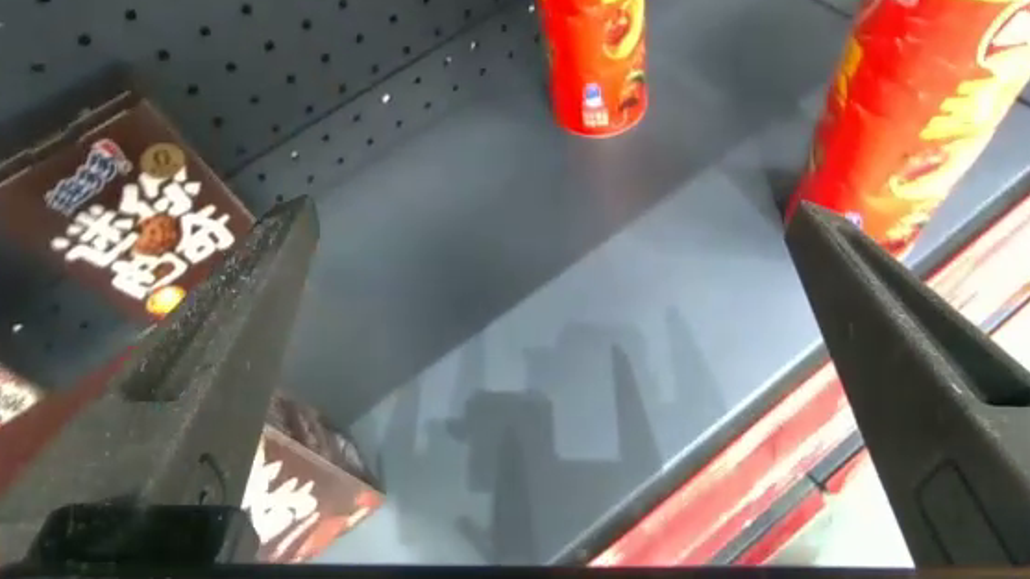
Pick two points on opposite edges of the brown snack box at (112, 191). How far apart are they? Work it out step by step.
Actual size: about 9.0 cm
Opposite edges: (48, 256), (174, 130)
Size in pixels = sqrt((174 - 48)^2 + (256 - 130)^2) = 178 px
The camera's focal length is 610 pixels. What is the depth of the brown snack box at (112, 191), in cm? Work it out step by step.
Depth = focal length * actual size / size in pixels = 610 * 9.0 / 178 = 30.8 cm
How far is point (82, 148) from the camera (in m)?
0.281
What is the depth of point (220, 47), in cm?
33.5
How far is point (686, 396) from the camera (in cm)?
31.4
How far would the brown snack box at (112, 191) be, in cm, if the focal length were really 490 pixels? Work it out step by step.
Depth = focal length * actual size / size in pixels = 490 * 9.0 / 178 = 24.8 cm
